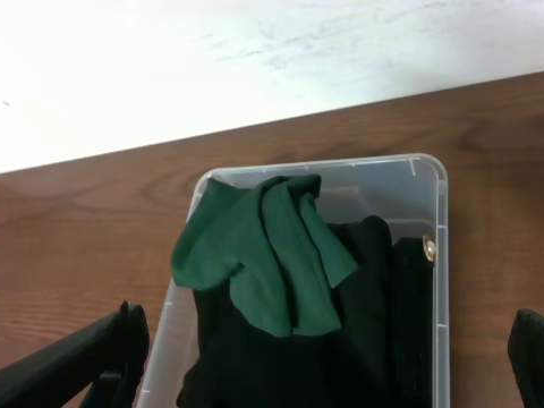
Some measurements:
Operator: Based on the photo, which is farther from the gripper's fingertips: the green garment @ (256, 241) or the container @ (390, 187)?
Robot: The container
Operator: As seen from the wrist camera, should the black garment @ (256, 370) be pushed left or right so that it lines up with the gripper?
Robot: Right
Operator: Determine whether the container @ (390, 187) is down or up from the black garment @ (256, 370) in the image.
Robot: Up
